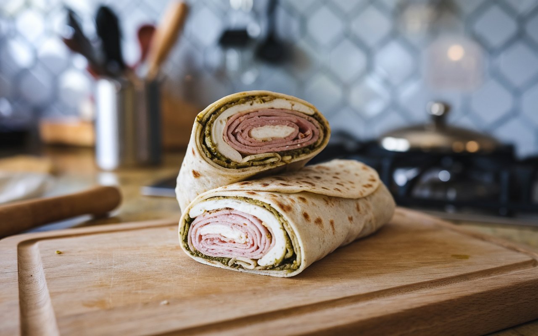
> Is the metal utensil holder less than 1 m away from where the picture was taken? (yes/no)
No
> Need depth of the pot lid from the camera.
Around 1.139 m
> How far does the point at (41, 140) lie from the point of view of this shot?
Around 1.751 m
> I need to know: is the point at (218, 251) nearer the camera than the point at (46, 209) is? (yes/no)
Yes
